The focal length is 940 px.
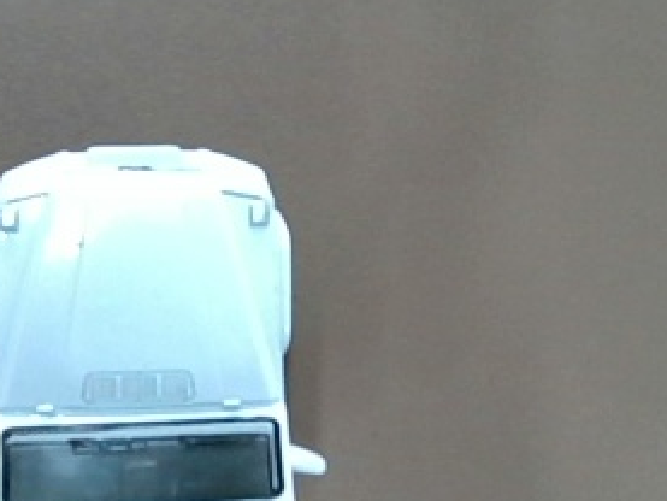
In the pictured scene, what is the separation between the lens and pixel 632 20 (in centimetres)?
19.9

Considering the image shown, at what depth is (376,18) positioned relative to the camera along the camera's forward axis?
18.5 centimetres

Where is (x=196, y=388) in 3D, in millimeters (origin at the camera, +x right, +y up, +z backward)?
(-20, -20, -134)

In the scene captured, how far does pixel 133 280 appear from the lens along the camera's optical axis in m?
0.133

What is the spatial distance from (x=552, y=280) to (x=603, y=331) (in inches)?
0.62

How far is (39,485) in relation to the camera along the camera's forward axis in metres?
0.125

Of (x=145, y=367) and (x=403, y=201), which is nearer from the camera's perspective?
(x=145, y=367)

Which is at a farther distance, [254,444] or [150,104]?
[150,104]

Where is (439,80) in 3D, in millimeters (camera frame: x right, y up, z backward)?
(20, 34, -189)

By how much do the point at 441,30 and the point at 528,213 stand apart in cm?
4.1

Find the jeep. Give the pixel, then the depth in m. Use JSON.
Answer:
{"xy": [131, 321], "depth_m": 0.133}

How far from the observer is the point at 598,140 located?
199 mm

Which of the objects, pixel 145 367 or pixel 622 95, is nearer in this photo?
pixel 145 367

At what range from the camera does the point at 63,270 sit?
131mm

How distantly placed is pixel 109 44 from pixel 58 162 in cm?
4.3

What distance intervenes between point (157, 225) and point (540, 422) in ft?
0.339

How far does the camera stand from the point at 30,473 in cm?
12.5

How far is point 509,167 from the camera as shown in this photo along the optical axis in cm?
19.5
